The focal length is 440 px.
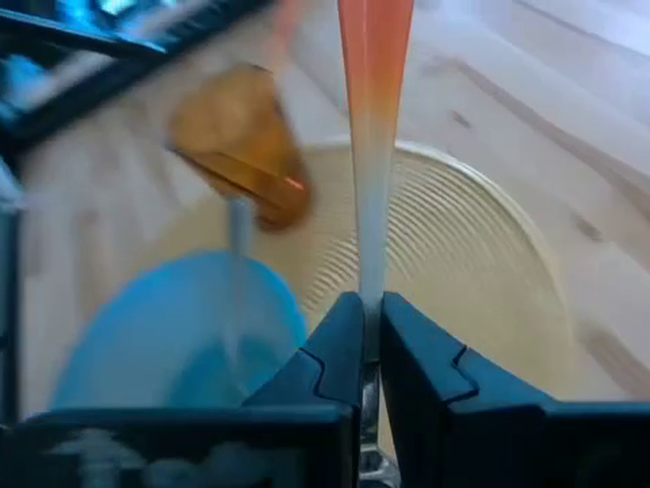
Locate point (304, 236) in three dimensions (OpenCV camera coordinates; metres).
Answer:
(-0.017, -0.006, 0.366)

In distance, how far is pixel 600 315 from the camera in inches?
10.18

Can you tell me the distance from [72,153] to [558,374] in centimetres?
57.5

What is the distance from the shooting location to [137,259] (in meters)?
0.417

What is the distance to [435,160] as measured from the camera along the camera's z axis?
14.21 inches

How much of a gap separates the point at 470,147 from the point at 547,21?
16.8cm

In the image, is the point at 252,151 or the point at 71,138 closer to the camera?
the point at 252,151

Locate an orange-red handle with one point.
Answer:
[377, 82]

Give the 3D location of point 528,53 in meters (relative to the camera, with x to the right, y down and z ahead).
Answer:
(0.186, -0.174, 0.394)

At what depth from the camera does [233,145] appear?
0.281 meters

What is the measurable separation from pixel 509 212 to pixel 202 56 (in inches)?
17.82

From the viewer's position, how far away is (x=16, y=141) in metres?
0.578

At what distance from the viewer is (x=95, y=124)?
57.4cm

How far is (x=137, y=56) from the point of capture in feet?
1.875

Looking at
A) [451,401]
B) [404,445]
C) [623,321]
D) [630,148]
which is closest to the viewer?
[451,401]

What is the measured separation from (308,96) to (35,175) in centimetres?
36.1

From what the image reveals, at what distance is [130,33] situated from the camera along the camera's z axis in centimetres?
56.6

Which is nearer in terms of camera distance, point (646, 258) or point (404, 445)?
point (404, 445)
